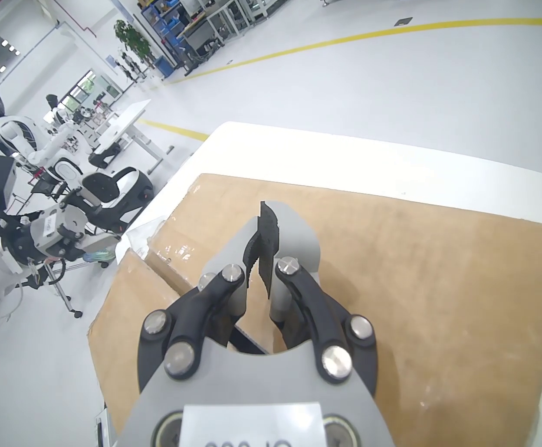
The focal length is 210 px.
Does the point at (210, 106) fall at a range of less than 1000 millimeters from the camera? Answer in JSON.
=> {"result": false}
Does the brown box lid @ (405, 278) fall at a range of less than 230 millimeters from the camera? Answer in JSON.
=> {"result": true}
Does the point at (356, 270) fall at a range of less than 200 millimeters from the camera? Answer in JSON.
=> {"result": true}
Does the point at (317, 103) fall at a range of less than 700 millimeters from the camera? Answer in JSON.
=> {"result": false}
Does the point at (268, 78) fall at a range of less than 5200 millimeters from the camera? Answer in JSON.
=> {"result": true}
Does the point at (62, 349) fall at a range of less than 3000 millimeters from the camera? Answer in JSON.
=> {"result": true}
